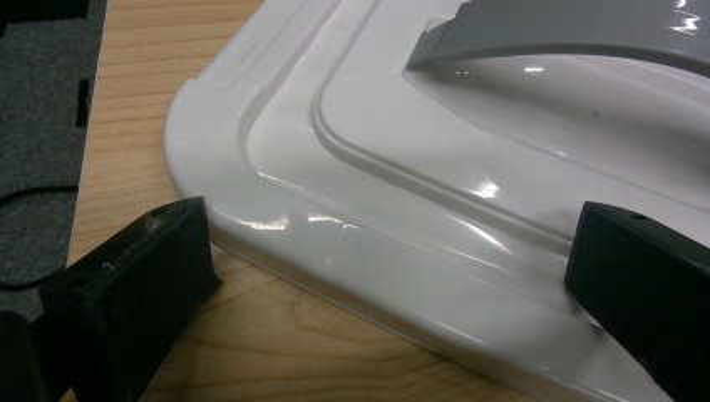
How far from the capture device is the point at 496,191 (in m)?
0.11

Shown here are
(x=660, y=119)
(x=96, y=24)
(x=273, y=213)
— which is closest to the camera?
(x=273, y=213)

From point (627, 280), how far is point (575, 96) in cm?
8.2

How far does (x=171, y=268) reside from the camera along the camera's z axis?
0.225 ft

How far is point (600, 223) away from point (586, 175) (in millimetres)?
47

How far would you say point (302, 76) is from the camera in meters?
0.12

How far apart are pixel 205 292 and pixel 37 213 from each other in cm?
91.3

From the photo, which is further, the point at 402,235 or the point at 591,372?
the point at 402,235

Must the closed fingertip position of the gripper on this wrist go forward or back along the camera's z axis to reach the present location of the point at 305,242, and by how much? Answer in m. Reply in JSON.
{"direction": "back", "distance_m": 0.019}

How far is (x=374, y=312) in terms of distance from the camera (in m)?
0.09

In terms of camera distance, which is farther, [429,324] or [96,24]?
[96,24]

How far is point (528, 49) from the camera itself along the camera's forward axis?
0.10 m

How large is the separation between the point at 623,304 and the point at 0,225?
1018mm

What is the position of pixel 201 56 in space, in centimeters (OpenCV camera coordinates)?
(-5.8, -5.5, 13.7)

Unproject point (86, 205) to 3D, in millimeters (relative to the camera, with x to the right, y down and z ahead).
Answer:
(-81, 1, 109)

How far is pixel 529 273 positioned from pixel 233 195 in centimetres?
8.5

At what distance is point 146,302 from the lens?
6.2 centimetres

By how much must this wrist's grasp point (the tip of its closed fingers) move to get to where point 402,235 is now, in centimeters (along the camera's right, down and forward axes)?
(0.4, 0.2, -1.0)

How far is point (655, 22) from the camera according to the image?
8.5 cm

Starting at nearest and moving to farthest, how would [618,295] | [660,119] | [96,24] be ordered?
[618,295]
[660,119]
[96,24]

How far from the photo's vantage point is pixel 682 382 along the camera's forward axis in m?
0.06

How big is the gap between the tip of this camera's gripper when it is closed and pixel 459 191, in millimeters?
24

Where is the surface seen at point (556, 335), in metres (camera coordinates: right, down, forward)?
(0.048, 0.032, 0.086)

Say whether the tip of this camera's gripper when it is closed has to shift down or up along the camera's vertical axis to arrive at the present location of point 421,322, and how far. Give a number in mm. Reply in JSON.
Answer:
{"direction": "down", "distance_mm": 22}

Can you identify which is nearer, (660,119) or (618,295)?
(618,295)

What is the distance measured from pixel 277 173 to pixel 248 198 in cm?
1.4

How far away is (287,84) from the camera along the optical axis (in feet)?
0.40
